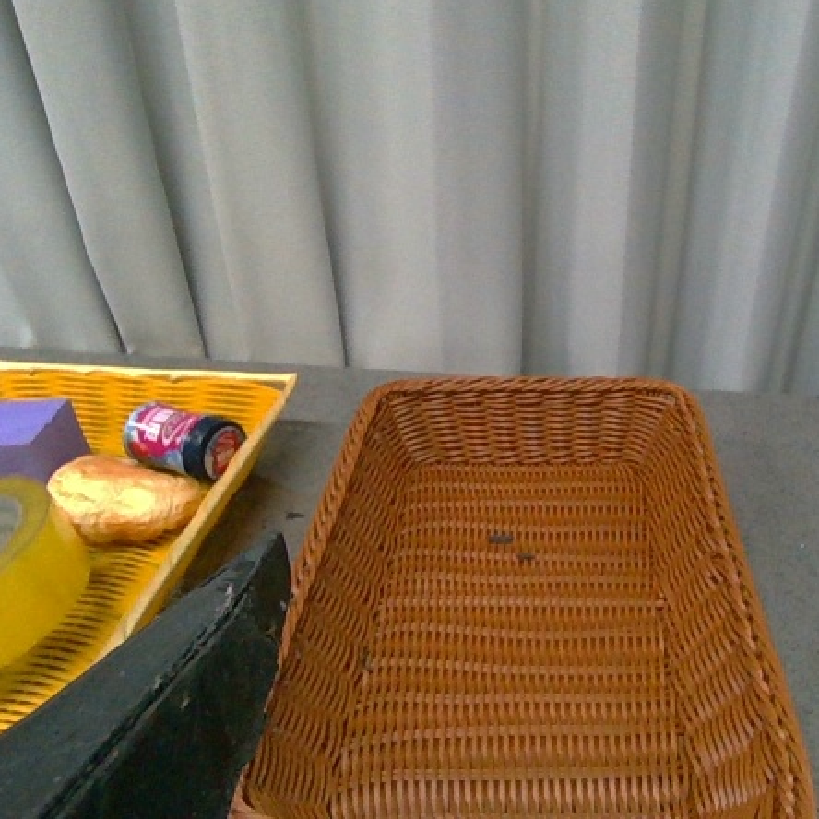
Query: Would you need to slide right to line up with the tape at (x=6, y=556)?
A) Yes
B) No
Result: B)
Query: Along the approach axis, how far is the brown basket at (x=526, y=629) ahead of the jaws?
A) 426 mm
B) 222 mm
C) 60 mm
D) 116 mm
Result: B)
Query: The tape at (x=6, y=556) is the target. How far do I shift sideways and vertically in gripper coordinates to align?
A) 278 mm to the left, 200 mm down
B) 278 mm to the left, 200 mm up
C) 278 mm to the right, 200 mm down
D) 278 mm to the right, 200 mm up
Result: A)
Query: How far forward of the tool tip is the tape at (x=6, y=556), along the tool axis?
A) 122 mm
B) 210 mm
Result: B)
